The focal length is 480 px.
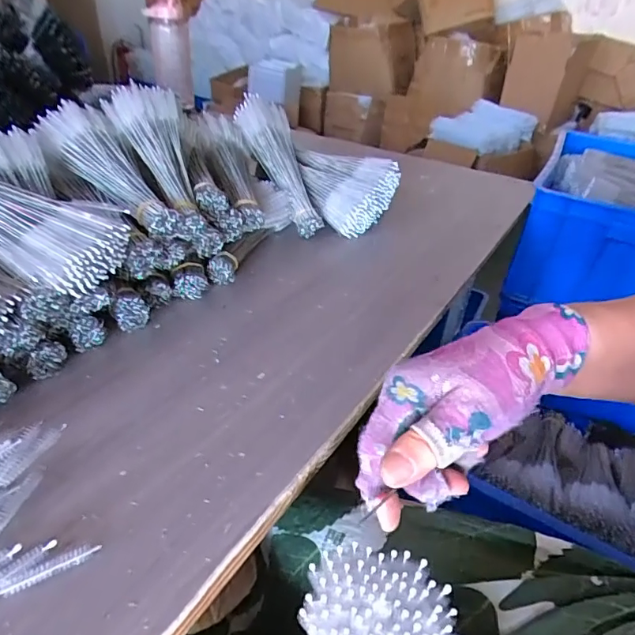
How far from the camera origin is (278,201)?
2.341 feet

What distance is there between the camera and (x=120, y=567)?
31.2 centimetres

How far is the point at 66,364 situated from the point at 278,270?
0.949 ft

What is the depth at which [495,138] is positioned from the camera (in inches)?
86.12

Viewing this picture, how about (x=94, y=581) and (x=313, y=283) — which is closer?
(x=94, y=581)

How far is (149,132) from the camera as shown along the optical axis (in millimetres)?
614

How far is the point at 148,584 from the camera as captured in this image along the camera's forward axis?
30.4 cm

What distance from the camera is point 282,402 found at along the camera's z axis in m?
0.45

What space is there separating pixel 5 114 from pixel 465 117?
2.04 m

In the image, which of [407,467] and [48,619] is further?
[48,619]

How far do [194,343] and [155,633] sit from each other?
27.9 cm

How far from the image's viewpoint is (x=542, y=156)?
2.31 metres

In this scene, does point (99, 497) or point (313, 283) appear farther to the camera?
point (313, 283)

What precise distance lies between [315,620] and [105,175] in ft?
1.66

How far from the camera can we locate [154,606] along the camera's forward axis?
0.29 meters

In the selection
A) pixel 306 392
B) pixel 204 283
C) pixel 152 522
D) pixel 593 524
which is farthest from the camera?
pixel 593 524

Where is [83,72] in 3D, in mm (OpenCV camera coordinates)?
(-438, -458, 896)

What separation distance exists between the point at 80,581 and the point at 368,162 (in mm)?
692

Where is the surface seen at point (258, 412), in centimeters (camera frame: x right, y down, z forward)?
(-5.3, 8.6, 43.5)

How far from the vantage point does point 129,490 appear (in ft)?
1.17

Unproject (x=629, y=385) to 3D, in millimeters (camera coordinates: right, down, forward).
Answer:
(191, 42, 293)

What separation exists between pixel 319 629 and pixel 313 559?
0.659 ft

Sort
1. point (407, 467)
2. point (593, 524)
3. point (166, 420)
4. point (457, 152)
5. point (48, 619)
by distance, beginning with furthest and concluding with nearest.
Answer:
1. point (457, 152)
2. point (593, 524)
3. point (166, 420)
4. point (48, 619)
5. point (407, 467)
